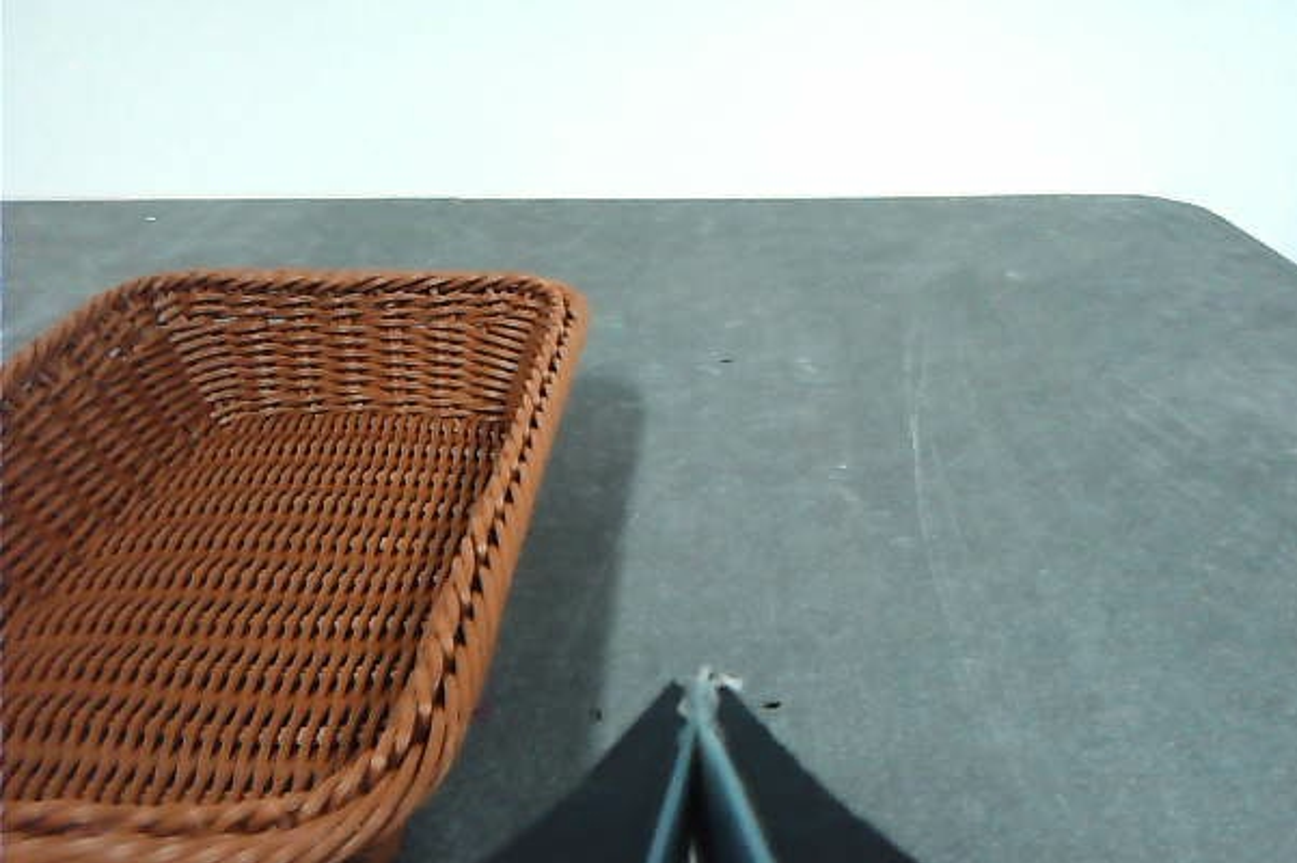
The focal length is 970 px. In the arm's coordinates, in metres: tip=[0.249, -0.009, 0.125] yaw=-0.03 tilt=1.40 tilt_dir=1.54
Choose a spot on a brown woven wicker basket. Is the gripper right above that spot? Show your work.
Brown woven wicker basket: at (275, 473)
Where the gripper would land: below the image
Error right in the image ≈ -0.166 m
Error up in the image ≈ 0.236 m
Image right, in the arm's axes = (cos(yaw), sin(yaw)) = (cos(-0.03), sin(-0.03)) = (1.000, -0.030)
Image up, in the arm's axes = (-sin(yaw), cos(yaw)) = (0.030, 1.000)
Move = error right × image right + error up × image up = -0.166 × (1.000, -0.030) + 0.236 × (0.030, 1.000) = (-0.159, 0.241) m
Target = tip + move = (0.249, -0.009) + (-0.159, 0.241) = (0.090, 0.232) m
Length of the move = √((-0.159)² + 0.241²) = 0.289 m
Lined up (within 0.02 m)? 0.289 ≥ 0.02, so no
